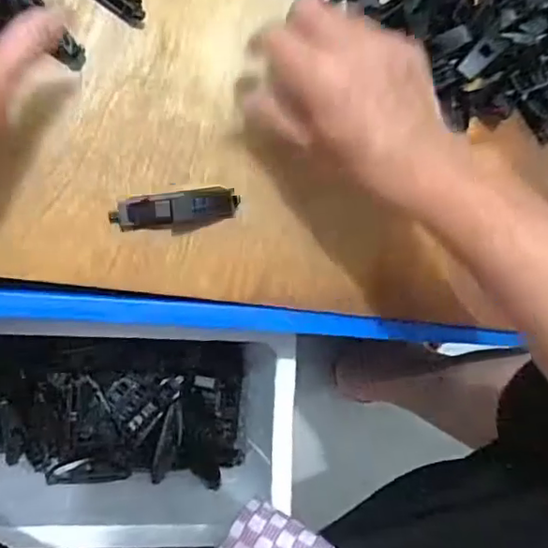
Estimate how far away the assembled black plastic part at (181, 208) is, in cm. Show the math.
Endpoints: (108, 219), (239, 204)
Physical size ≈ 8.5 cm
Size in pixels = √((239 - 108)² + (219 - 204)²) = 132 px
Focal length ≈ 570 px
Distance = focal length × physical size / size in pixels = 570 × 8.5 / 132 = 36.7 cm
